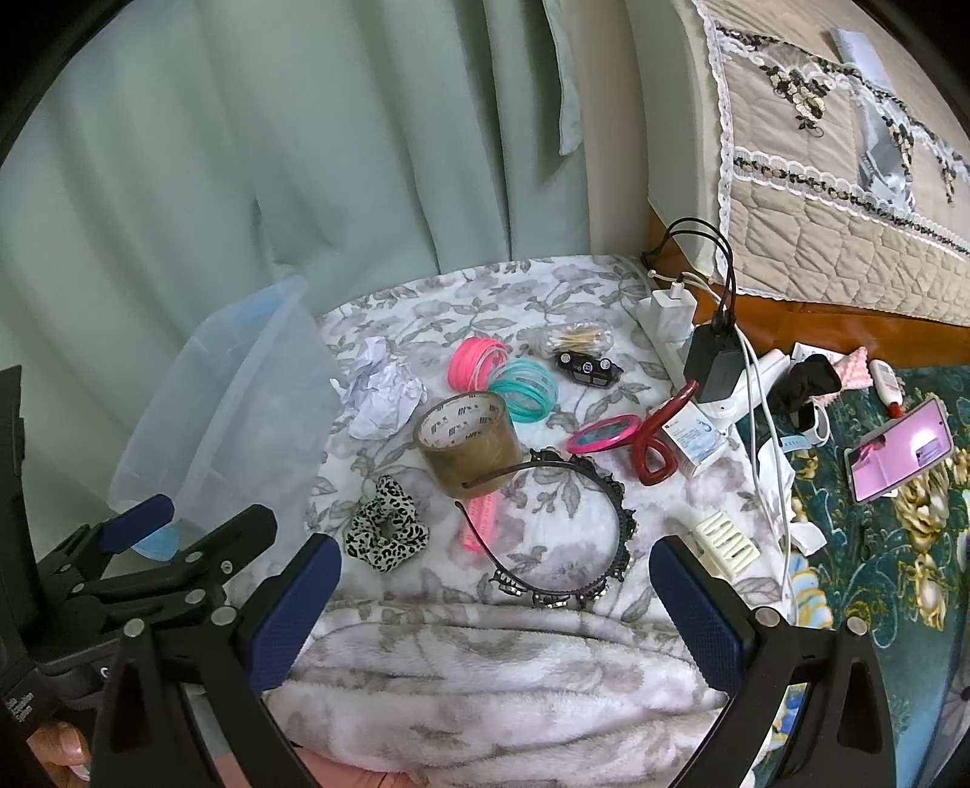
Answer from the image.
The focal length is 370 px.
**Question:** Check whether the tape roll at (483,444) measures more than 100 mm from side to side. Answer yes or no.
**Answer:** no

